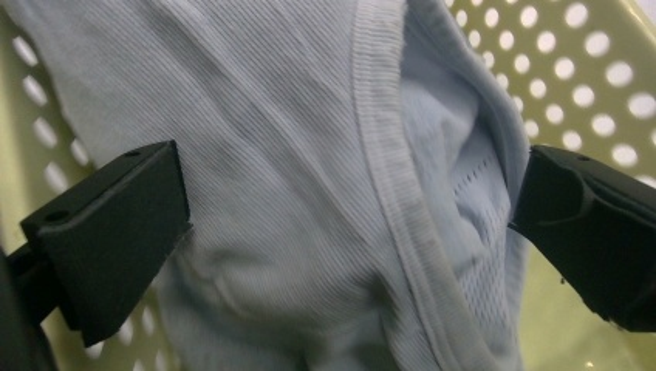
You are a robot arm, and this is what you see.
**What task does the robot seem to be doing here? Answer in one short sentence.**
It seems to be picking up or placing laundry in a basket.

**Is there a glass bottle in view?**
No, there isn't.

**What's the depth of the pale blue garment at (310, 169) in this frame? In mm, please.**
99 mm.

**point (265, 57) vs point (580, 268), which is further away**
Point (265, 57).

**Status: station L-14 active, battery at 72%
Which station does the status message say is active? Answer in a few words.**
Station L-14

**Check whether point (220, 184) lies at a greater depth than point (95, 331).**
Yes.

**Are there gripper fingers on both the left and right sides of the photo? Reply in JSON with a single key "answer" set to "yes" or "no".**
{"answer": "yes"}

